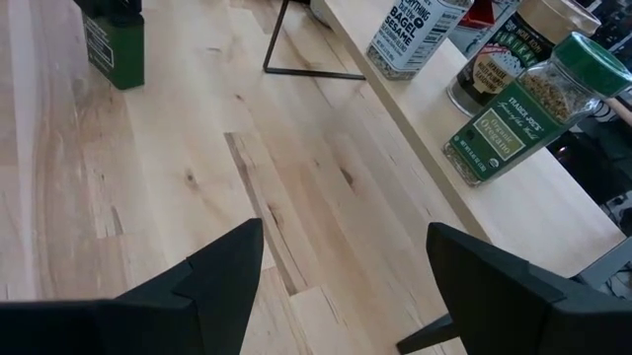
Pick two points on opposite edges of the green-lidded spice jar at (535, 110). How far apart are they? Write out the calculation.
True size ≈ 4.5 cm
Edge pixels: (514, 80), (555, 138)
Size in the image = √((555 - 514)² + (138 - 80)²) = 71 px
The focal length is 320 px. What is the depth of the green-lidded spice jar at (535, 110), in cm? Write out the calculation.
Distance = focal length · true size / size in the image = 320 · 4.5 / 71 = 20.3 cm
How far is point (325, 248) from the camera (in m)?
0.336
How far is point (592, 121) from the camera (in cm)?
196.2
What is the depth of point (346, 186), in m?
0.400
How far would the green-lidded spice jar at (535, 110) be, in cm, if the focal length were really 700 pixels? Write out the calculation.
Distance = focal length · true size / size in the image = 700 · 4.5 / 71 = 44.4 cm
